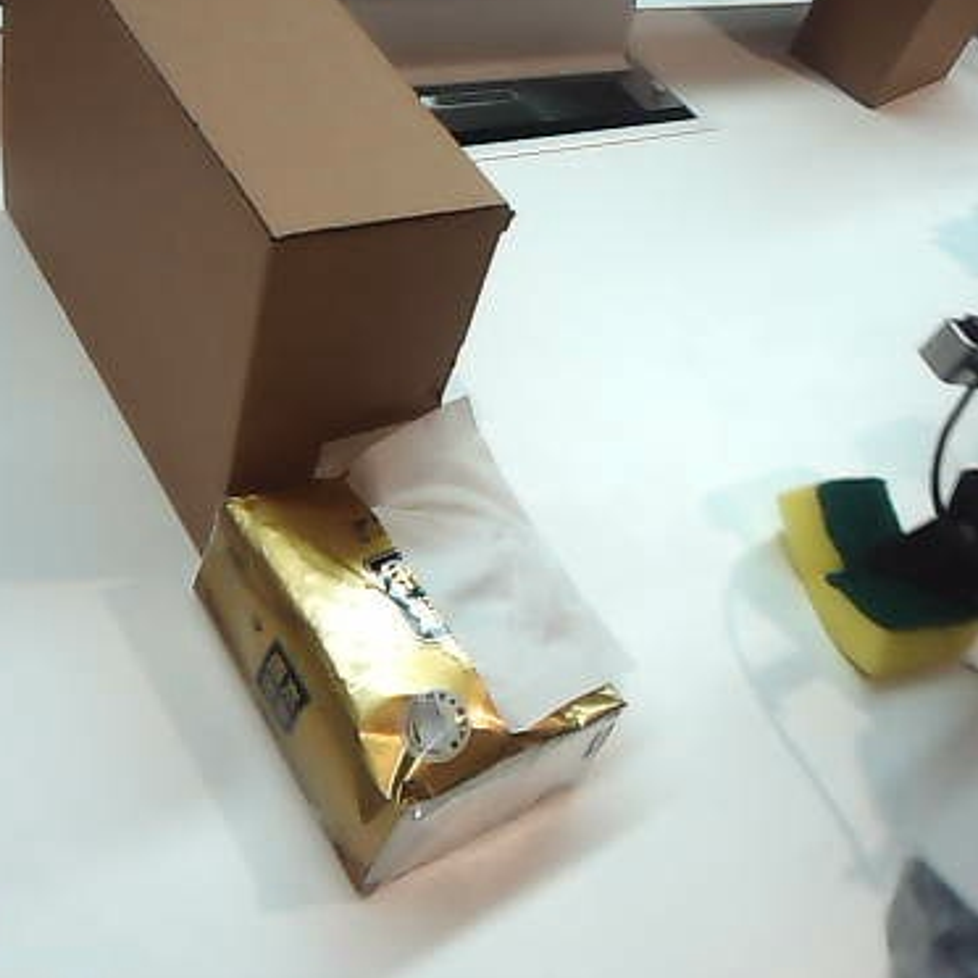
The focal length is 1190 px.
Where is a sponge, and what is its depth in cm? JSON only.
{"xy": [889, 624], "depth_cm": 54.6}
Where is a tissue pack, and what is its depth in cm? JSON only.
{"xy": [408, 763], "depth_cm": 38.1}
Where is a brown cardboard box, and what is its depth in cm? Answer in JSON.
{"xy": [251, 222], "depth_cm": 36.6}
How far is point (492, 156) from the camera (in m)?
0.767
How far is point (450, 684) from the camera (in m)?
0.397
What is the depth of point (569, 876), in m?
0.436
